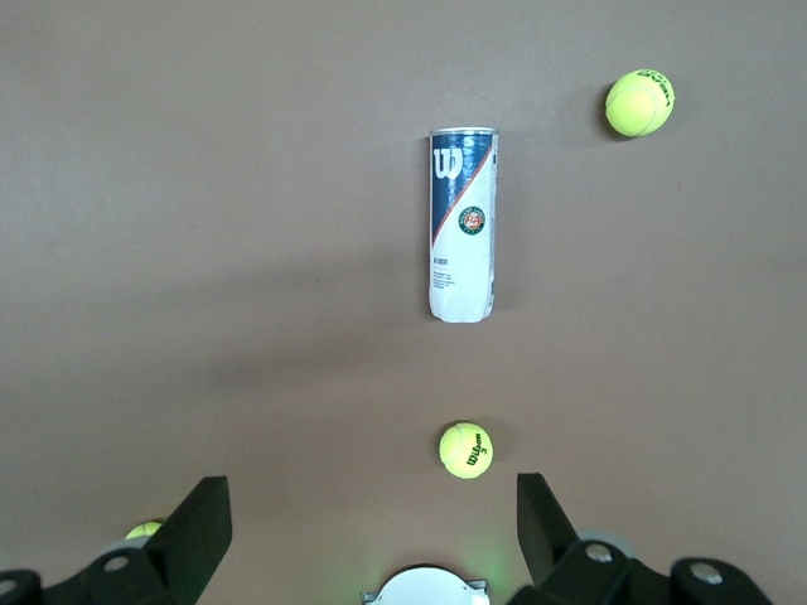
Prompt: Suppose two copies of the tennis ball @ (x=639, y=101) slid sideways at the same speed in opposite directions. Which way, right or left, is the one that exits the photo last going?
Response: Left

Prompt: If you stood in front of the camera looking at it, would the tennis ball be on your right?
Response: No

